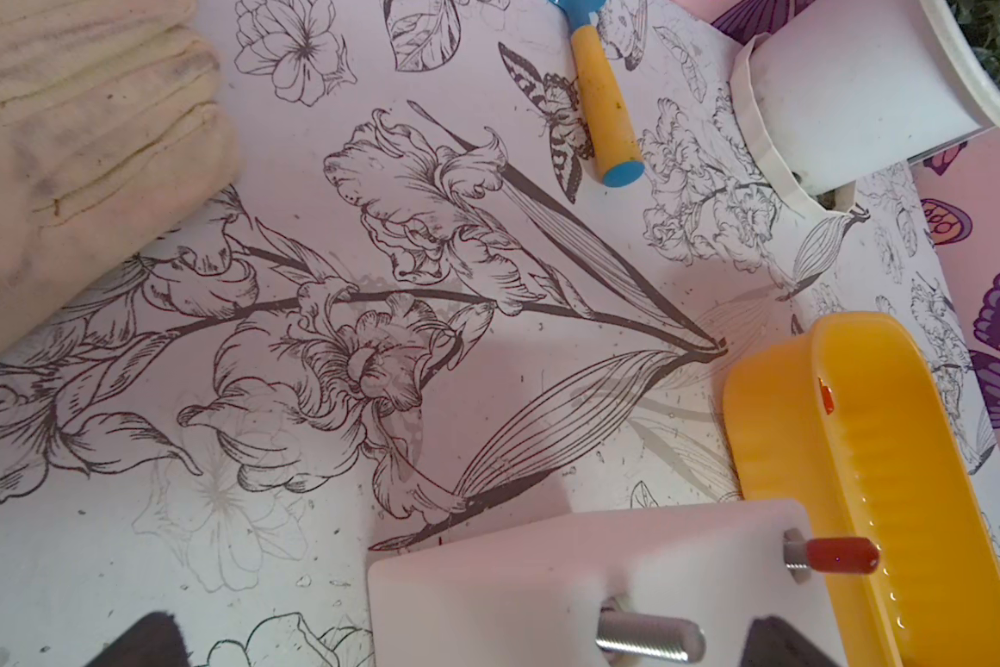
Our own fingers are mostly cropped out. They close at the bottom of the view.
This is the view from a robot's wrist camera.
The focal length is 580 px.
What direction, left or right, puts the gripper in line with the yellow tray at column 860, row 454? Right, judging by the image.
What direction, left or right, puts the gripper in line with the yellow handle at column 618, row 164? Right, judging by the image.
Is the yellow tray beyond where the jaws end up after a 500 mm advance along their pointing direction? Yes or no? No.
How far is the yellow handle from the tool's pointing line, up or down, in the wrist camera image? Looks like 13 mm up.
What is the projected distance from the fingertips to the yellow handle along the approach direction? The yellow handle is 277 mm ahead.
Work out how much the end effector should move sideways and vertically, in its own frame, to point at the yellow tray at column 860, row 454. Move the gripper 284 mm right and 180 mm down.
